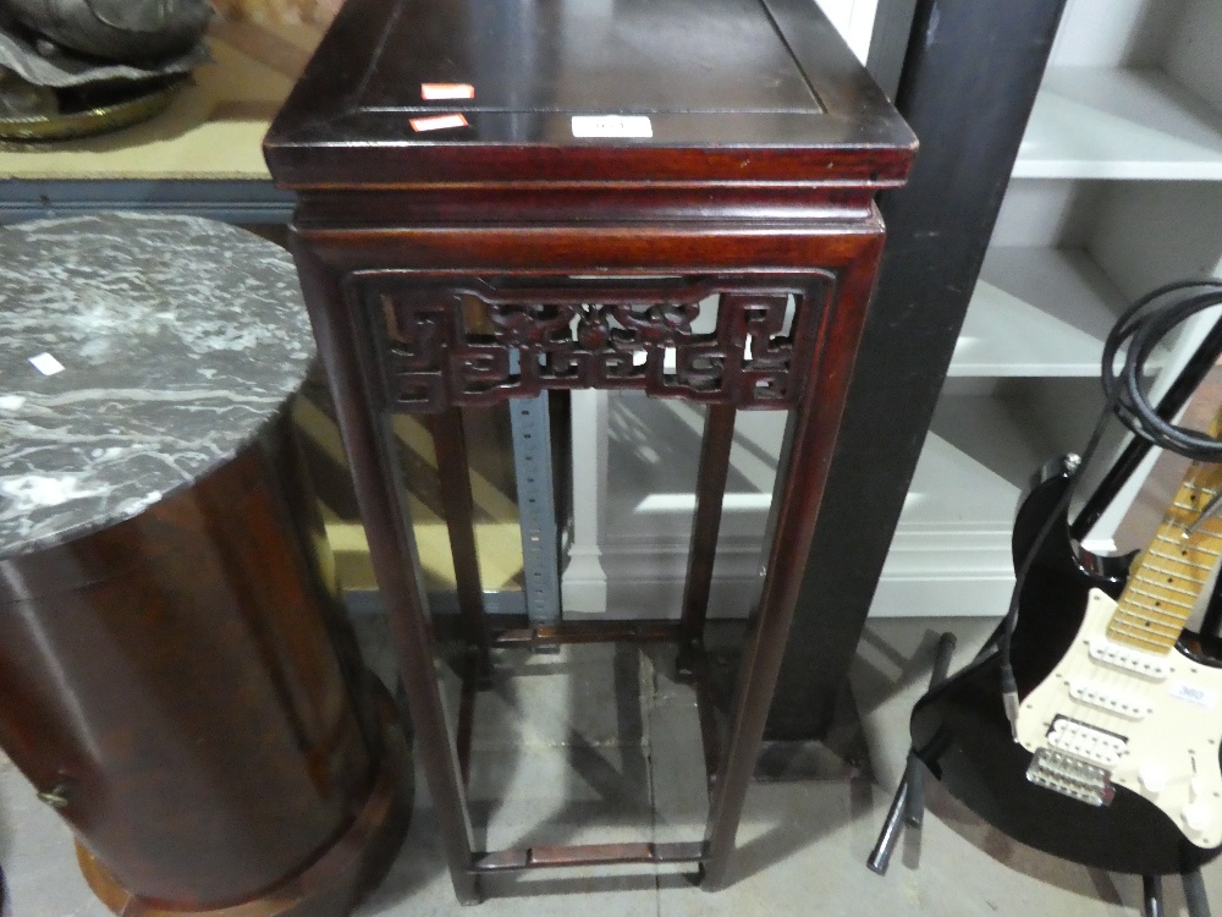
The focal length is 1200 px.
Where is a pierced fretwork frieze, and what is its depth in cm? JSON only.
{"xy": [596, 340], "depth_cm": 68.8}
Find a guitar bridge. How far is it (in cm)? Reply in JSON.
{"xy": [1071, 777], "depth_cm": 97.7}
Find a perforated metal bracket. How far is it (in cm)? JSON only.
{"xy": [537, 508], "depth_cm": 110.2}
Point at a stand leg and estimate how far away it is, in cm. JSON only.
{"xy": [462, 532], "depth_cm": 107.6}
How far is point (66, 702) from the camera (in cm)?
80.8
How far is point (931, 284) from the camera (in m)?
0.841
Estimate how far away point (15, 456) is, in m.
0.742
